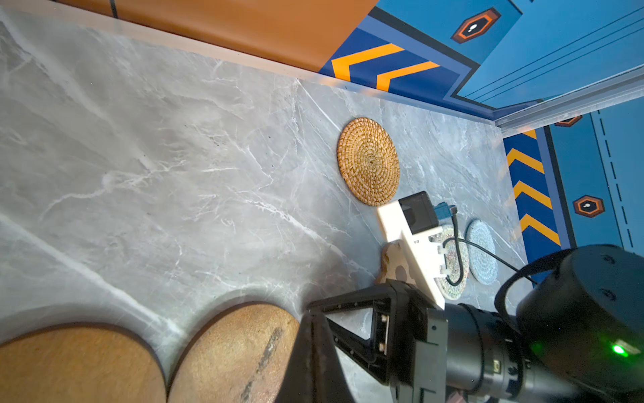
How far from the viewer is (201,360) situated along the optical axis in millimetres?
159

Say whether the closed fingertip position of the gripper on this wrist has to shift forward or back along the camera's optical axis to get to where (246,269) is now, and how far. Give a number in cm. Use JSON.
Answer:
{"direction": "forward", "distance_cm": 10.0}

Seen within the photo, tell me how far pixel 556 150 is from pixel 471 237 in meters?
0.375

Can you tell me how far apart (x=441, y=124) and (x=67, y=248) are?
1.623ft

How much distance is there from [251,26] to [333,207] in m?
0.186

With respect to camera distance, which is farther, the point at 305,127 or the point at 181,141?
the point at 305,127

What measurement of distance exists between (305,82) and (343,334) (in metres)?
0.245

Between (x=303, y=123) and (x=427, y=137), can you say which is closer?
(x=303, y=123)

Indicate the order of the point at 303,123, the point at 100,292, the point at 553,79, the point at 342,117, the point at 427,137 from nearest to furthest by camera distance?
1. the point at 100,292
2. the point at 303,123
3. the point at 342,117
4. the point at 427,137
5. the point at 553,79

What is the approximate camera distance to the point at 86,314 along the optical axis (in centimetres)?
14.0

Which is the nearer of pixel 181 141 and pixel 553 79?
pixel 181 141

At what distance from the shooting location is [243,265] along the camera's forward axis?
0.193 meters

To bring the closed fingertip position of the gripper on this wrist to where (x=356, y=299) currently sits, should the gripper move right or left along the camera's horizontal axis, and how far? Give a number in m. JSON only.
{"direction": "right", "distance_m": 0.038}

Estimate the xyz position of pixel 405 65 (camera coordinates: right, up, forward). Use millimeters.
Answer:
(127, 170, 312)

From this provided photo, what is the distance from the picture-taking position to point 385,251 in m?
0.280

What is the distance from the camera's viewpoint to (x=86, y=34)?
158mm

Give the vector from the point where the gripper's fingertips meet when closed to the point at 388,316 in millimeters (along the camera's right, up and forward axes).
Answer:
(61, -39, 88)

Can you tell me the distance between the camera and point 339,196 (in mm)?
259

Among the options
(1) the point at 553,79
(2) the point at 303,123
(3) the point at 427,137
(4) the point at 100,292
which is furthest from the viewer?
(1) the point at 553,79

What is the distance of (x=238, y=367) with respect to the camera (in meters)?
0.170

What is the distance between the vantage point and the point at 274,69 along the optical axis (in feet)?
0.824

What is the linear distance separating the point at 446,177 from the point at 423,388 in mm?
330

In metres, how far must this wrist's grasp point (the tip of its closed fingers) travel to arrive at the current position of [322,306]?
0.118

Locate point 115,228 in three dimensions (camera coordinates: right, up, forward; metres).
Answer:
(-0.134, -0.020, 0.152)

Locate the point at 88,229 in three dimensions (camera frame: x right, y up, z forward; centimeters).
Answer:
(-14.5, -1.9, 14.5)

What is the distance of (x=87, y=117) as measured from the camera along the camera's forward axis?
15.2 cm

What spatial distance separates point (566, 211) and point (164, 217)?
798mm
